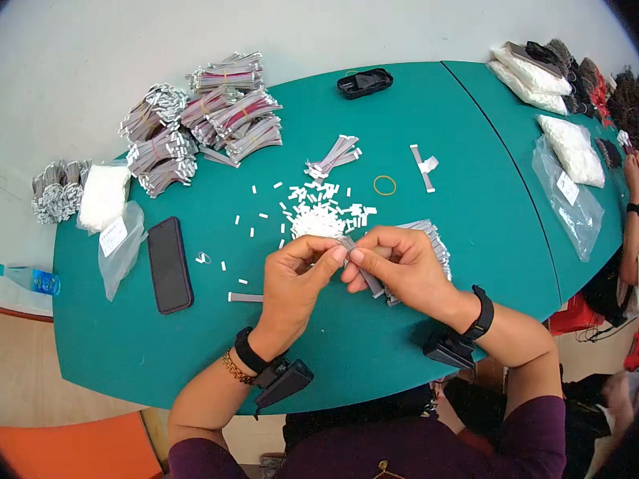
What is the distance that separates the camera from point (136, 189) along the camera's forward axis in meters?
0.422

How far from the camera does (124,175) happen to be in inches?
14.63

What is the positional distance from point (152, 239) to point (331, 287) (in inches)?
12.90

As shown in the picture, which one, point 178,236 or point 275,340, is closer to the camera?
point 275,340

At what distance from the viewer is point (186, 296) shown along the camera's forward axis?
332mm

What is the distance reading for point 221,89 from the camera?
291 millimetres

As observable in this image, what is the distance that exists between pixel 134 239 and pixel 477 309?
47.3cm

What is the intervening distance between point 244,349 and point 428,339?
0.211 m

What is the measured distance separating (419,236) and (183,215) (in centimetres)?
37.3

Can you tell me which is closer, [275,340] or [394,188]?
[275,340]

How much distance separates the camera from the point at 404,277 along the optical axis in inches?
8.58

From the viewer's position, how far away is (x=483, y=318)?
21.6 cm

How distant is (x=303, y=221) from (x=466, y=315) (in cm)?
24.8

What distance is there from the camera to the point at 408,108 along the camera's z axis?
0.390 meters

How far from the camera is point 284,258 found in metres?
0.247

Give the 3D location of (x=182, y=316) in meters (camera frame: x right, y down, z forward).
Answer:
(-0.212, 0.122, 0.327)

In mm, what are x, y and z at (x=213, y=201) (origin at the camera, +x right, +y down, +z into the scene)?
(-178, -63, 384)

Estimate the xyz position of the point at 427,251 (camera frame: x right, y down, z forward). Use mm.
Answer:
(104, 12, 220)

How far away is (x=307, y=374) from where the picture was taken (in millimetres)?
227

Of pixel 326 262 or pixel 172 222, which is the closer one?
pixel 326 262

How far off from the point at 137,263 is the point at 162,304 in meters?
0.101
